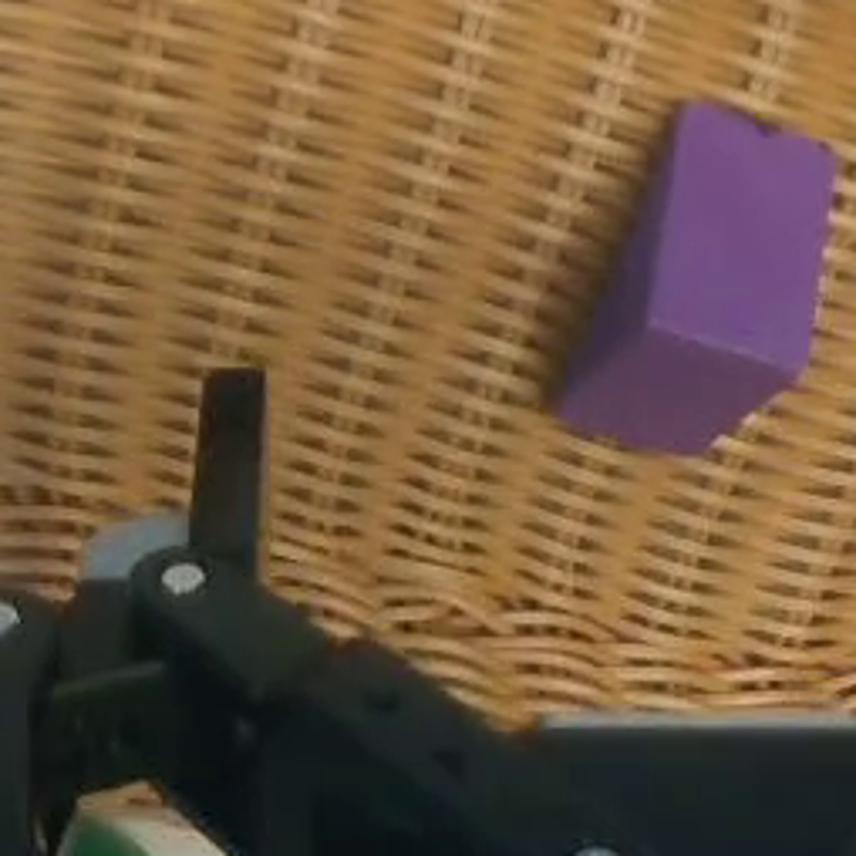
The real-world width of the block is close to 3.6 centimetres.
